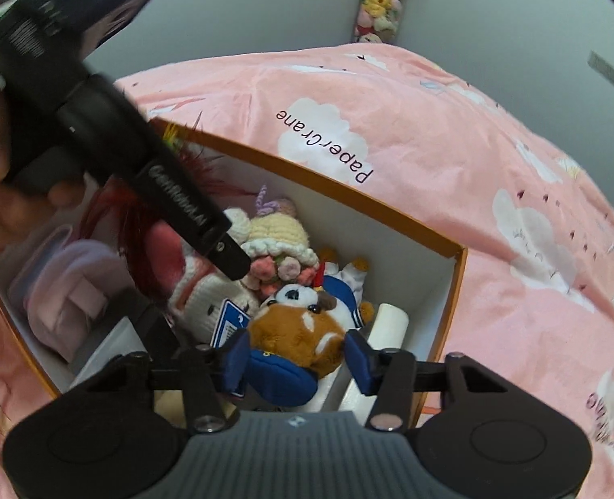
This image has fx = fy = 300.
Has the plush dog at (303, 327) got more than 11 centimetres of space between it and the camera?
yep
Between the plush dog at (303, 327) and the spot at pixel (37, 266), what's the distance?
approximately 19 centimetres
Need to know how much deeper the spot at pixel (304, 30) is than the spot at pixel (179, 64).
approximately 87 centimetres
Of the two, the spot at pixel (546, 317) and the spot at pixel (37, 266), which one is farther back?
the spot at pixel (546, 317)
